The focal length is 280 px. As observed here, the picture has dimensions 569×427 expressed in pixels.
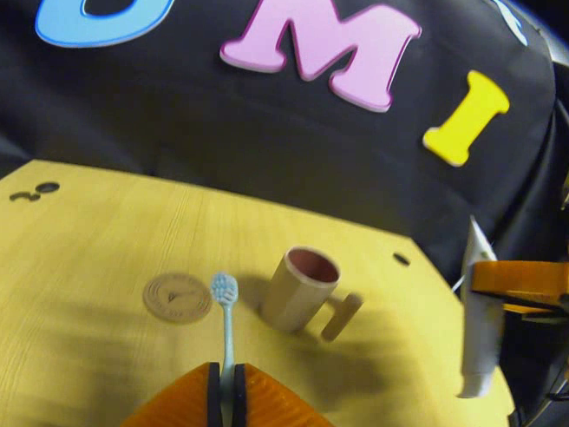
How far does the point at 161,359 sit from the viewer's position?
23.8 cm

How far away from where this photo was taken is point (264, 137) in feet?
1.805

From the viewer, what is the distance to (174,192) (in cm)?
57.8

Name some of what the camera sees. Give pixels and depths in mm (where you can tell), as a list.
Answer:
- beige cup (298, 290): 301 mm
- round coaster (177, 298): 325 mm
- tube (483, 335)
- wooden desktop (22, 344): 163 mm
- light blue toothbrush (226, 299): 156 mm

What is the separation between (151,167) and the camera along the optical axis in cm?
55.7

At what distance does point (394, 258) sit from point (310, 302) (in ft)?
1.478

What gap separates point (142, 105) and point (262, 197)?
1.160ft

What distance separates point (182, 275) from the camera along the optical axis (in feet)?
1.199

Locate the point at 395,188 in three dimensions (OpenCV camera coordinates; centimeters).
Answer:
(28.9, -7.7, 67.7)

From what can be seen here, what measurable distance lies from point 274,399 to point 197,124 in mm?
536

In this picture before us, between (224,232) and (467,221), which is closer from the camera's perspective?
(224,232)

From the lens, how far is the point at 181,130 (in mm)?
514

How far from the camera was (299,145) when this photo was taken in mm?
570

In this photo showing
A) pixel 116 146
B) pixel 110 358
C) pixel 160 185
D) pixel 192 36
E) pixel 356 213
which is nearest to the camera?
pixel 110 358

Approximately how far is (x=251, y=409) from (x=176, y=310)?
0.860ft

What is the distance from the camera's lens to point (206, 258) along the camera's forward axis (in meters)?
0.423

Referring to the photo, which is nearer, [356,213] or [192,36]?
[192,36]

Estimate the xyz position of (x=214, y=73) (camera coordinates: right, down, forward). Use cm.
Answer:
(-11.1, -29.6, 44.0)
